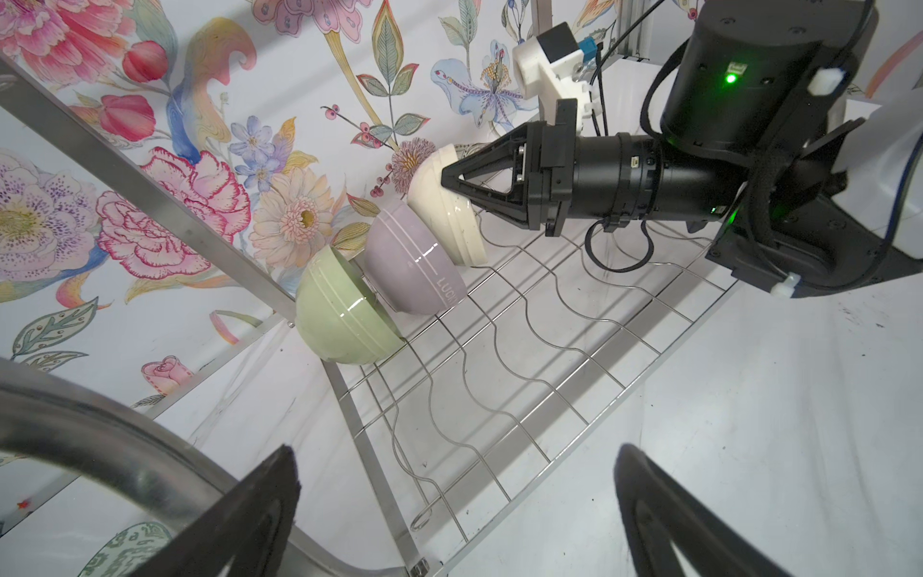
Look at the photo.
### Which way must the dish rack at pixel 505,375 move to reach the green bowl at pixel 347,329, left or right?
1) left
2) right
1)

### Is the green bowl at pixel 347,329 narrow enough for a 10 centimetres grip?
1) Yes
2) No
1)

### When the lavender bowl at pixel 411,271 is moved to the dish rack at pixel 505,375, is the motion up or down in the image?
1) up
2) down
2)

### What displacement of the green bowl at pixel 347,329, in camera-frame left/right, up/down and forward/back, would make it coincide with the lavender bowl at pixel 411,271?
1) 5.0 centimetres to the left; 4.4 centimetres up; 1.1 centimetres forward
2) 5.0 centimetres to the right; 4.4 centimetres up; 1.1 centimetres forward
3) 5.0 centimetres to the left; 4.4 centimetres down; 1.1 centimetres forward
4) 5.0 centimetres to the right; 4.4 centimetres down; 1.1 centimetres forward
2)

